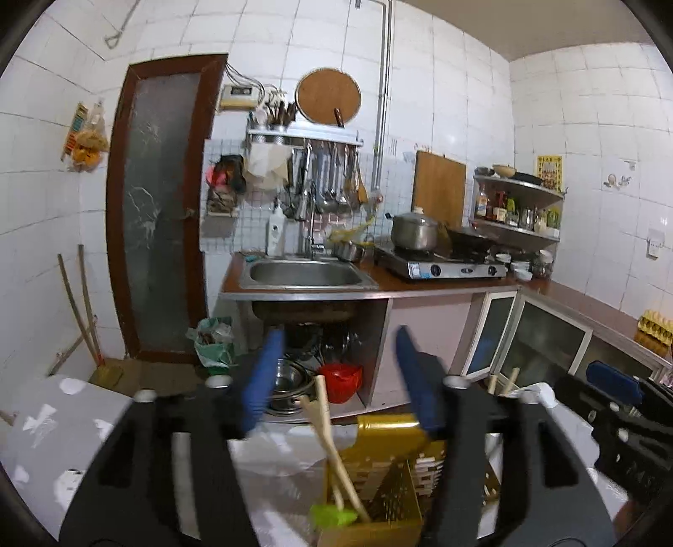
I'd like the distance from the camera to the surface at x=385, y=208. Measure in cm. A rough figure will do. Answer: 148
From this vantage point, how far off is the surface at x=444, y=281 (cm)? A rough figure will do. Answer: 112
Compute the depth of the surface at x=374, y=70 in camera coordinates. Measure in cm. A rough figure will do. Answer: 122
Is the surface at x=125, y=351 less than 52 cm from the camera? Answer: No
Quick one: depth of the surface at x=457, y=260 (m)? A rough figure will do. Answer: 1.20
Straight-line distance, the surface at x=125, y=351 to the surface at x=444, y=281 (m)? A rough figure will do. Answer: 1.96
